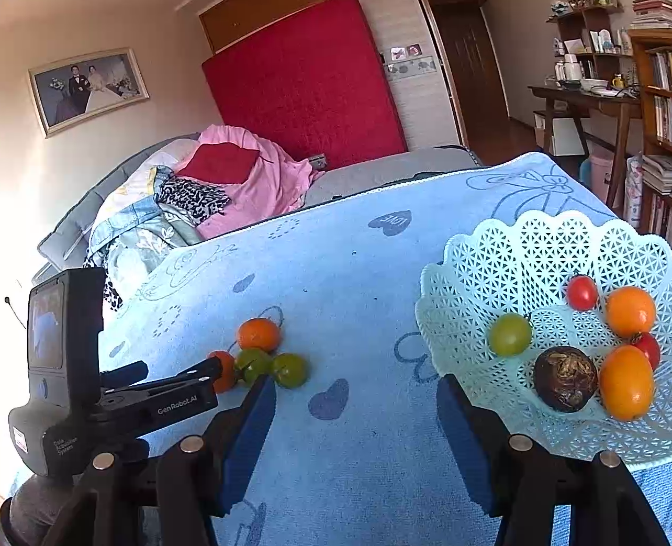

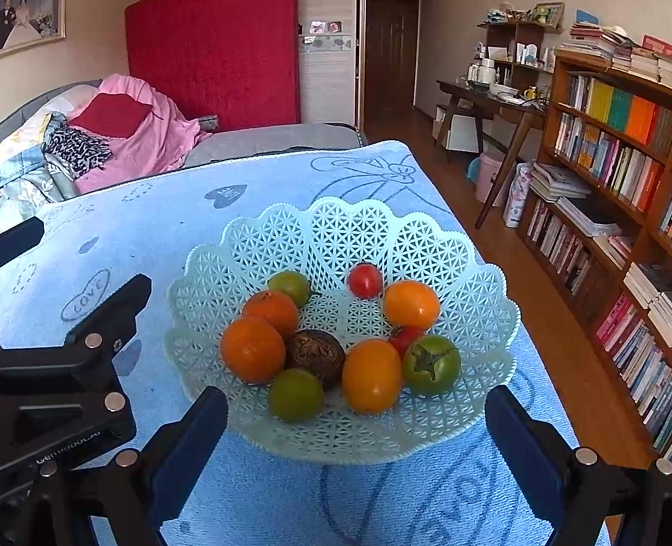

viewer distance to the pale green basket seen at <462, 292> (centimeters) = 22.3
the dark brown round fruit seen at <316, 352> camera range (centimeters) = 18.4
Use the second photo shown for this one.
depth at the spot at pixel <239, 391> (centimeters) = 16.3
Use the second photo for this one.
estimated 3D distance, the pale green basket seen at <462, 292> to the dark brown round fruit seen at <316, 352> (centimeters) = 11.6
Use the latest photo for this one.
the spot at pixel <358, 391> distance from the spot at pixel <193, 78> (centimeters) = 336.3
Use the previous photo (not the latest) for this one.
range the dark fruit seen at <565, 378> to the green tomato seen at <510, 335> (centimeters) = 4.8
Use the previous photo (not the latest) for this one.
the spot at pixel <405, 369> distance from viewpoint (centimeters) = 22.4
